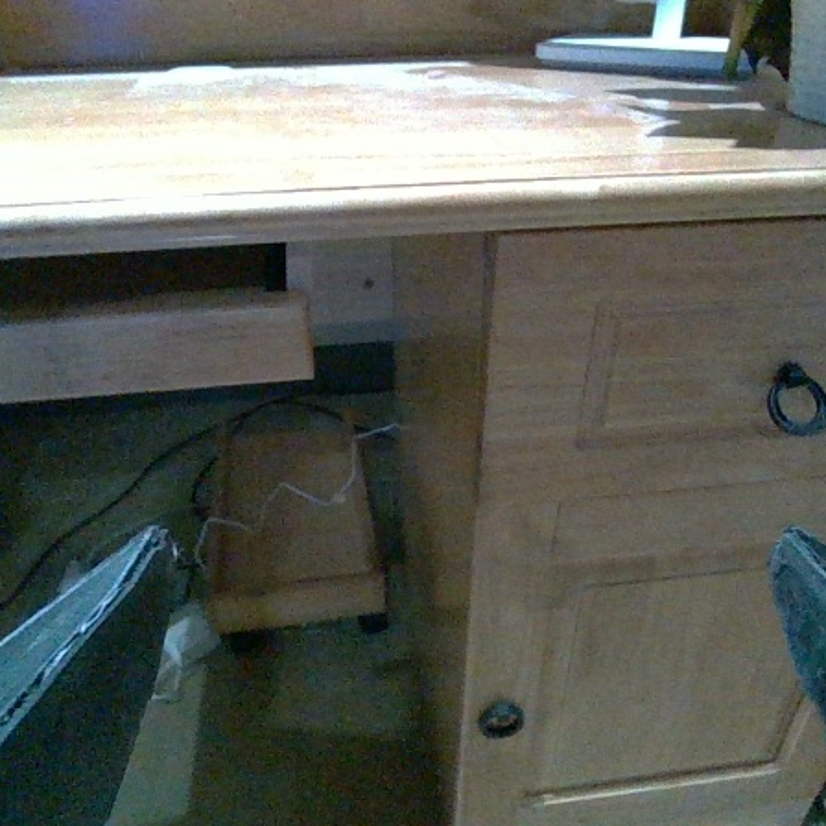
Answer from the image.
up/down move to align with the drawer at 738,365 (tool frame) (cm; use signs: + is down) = 15
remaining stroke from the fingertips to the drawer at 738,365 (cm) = 33
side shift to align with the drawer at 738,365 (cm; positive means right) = 20
